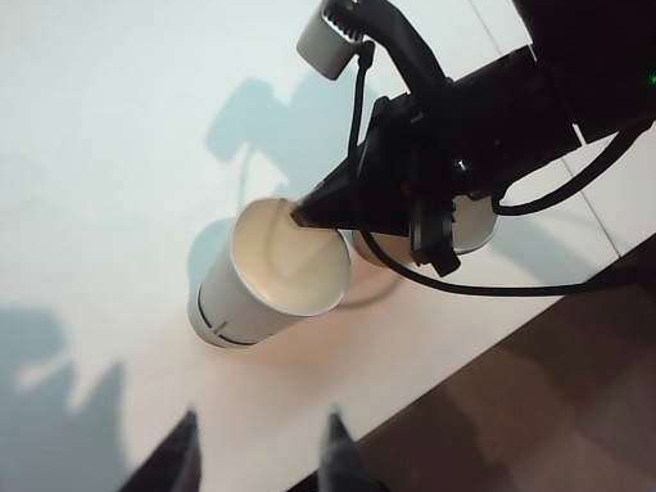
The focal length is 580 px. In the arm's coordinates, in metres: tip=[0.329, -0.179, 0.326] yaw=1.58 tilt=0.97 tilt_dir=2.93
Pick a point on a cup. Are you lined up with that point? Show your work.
Cup: pixel (277, 274)
Spot straight below the gripper: (146, 455)
Offset right in the picture ≈ 0.057 m
Offset up in the picture ≈ 0.099 m
Picture right, in the arm's axes = (cos(yaw), sin(yaw)) = (cos(1.58), sin(1.58)) = (-0.009, 1.000)
Picture up, in the arm's axes = (-sin(yaw), cos(yaw)) = (-1.000, -0.009)
Move = offset right × picture right + offset up × picture up = 0.057 × (-0.009, 1.000) + 0.099 × (-1.000, -0.009) = (-0.100, 0.056) m
Goal = tip + move = (0.329, -0.179) + (-0.100, 0.056) = (0.229, -0.123) m
Length of the move = √((-0.100)² + 0.056²) = 0.115 m
Lined up (within 0.02 m)? 0.115 ≥ 0.02, so no
